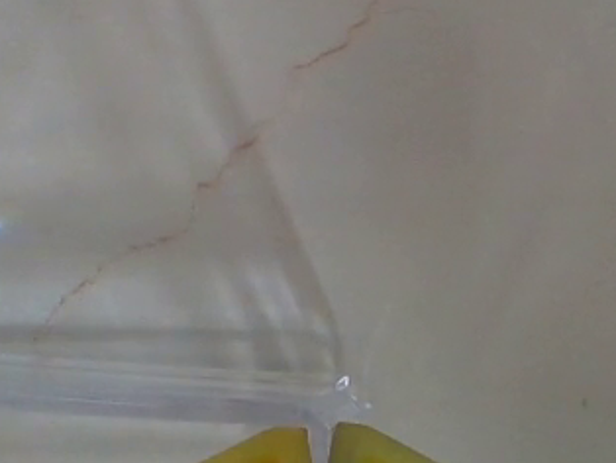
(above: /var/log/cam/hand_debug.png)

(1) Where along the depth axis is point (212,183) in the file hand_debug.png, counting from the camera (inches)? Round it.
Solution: 6 inches
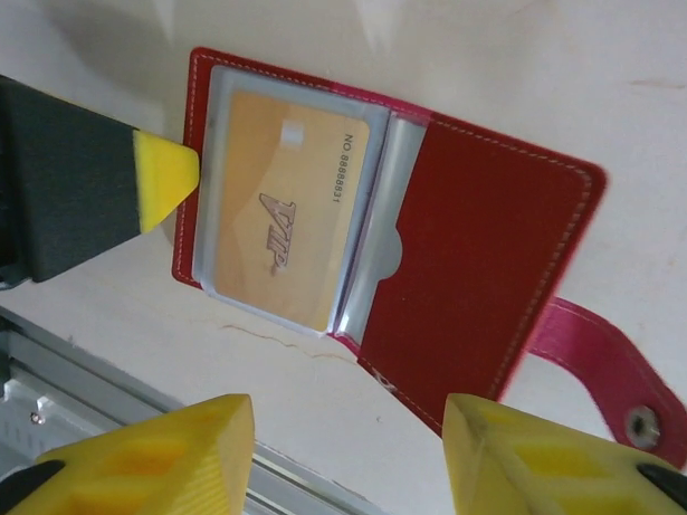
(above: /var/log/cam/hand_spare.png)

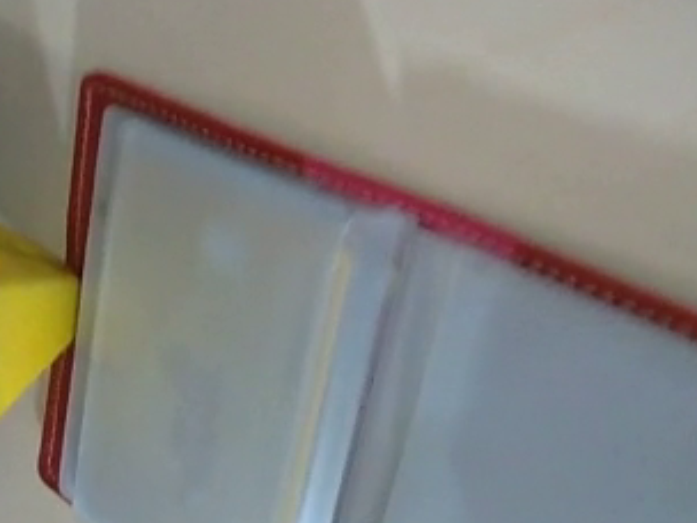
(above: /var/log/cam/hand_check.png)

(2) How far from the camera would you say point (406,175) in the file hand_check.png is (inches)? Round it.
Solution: 6 inches
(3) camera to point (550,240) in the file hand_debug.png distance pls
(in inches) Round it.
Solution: 6 inches
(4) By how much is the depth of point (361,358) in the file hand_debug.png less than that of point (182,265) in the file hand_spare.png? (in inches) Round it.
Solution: 2 inches
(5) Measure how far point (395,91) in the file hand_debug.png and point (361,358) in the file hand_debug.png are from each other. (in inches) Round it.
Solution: 2 inches
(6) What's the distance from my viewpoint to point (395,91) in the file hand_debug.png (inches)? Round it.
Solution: 6 inches
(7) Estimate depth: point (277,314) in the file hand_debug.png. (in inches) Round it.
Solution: 6 inches
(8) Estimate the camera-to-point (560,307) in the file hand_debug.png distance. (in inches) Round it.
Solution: 6 inches
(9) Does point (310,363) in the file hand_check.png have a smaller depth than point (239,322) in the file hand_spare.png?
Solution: yes
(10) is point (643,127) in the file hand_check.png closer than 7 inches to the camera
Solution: yes
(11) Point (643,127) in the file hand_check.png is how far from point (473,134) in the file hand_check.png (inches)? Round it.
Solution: 1 inch
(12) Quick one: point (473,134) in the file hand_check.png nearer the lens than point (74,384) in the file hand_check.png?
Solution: yes
